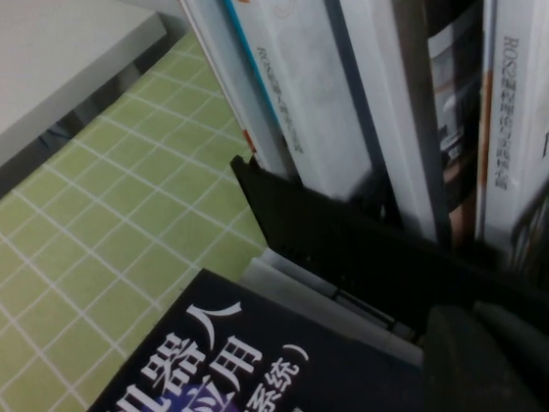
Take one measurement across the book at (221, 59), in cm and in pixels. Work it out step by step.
Actual size ≈ 1.8 cm
Edges: (209, 64), (244, 50)
Size in the image = sqrt((244 - 209)^2 + (64 - 50)^2) = 38 px
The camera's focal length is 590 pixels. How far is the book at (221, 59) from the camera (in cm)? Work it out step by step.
Depth = focal length * actual size / size in the image = 590 * 1.8 / 38 = 27.9 cm
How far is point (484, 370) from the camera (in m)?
0.087
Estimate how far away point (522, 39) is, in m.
0.198
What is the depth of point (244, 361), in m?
0.308
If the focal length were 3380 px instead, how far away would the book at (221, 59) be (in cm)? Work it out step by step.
Depth = focal length * actual size / size in the image = 3380 * 1.8 / 38 = 160.1 cm
